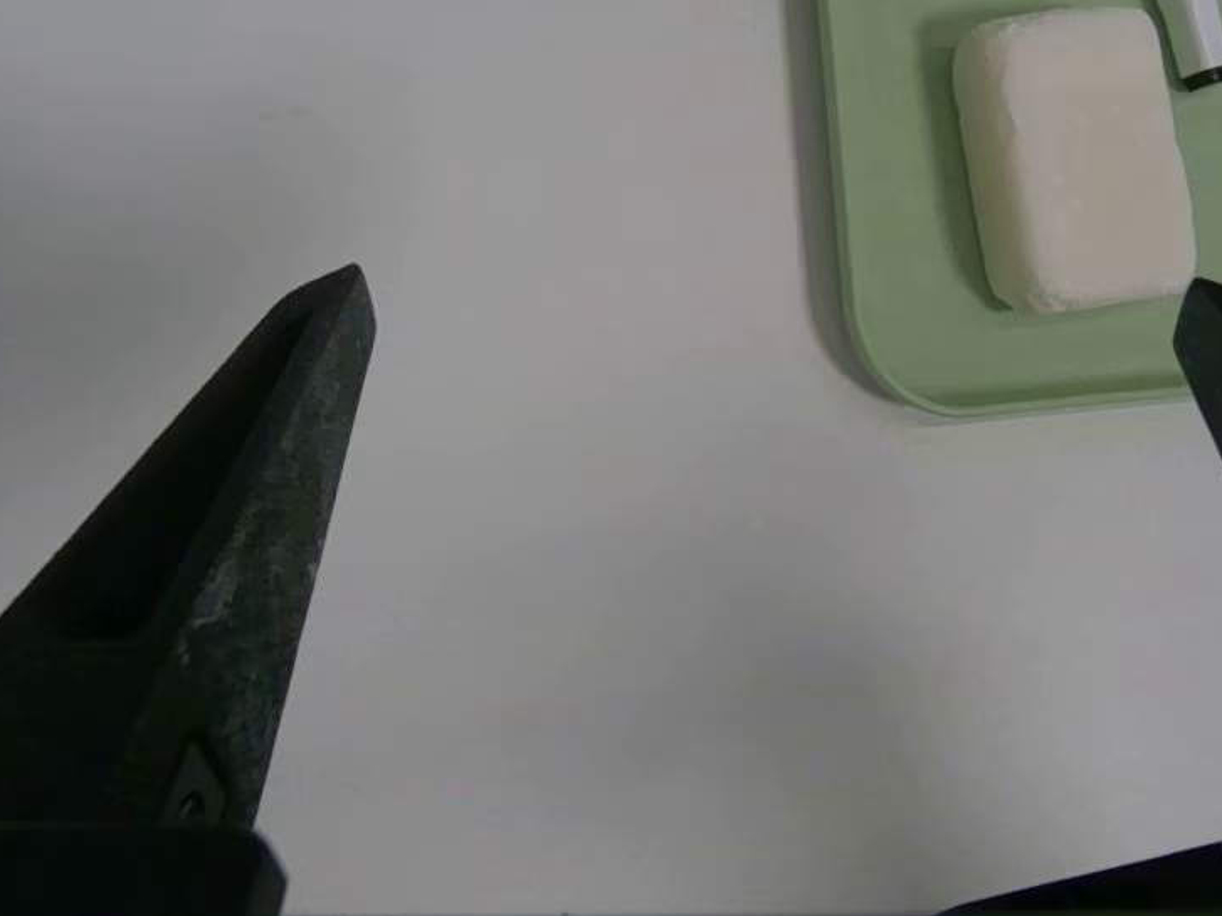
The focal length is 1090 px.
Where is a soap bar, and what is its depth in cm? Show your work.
Pixel: (1059, 76)
Edge pixels: (1050, 12), (1098, 306)
Span in pixels = √((1098 - 1050)² + (306 - 12)²) = 298 px
True span ≈ 8.4 cm
Depth = focal length × true span / span in pixels = 1090 × 8.4 / 298 = 30.7 cm
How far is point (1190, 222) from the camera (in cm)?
31.5
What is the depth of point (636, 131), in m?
0.301
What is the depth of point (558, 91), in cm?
29.6
